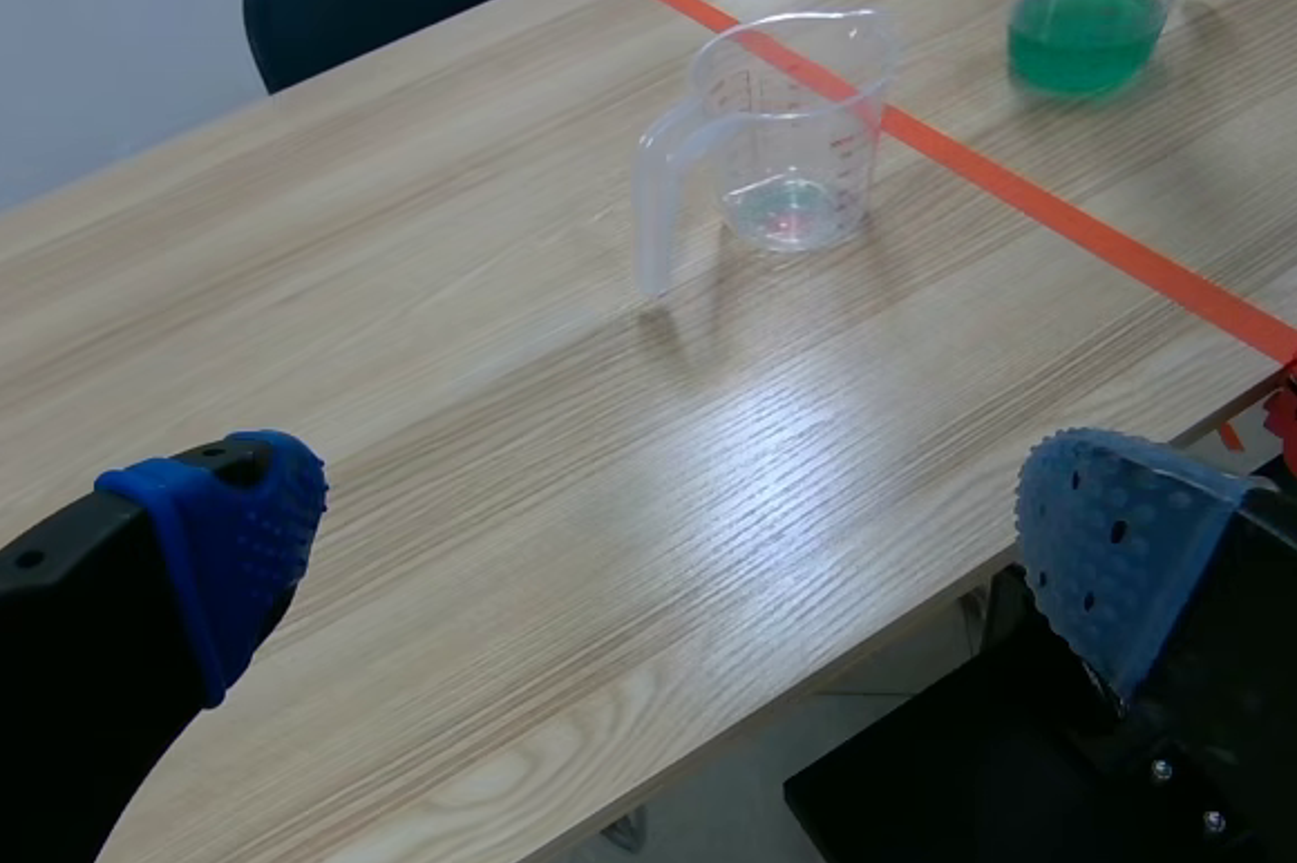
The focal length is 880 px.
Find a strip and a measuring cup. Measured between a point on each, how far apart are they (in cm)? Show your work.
Strip: at (1163, 273), depth ≈ 38.7 cm
Measuring cup: at (752, 117), depth ≈ 37.6 cm
Difference in the image plane ≈ 19.6 cm
Depth difference = 38.7 - 37.6 = 1.1 cm
Distance = √(difference in the image plane² + depth difference²) = √(19.6² + 1.1²) = 19.6 cm
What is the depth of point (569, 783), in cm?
29.5
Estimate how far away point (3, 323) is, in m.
0.531
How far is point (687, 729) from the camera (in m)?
0.299
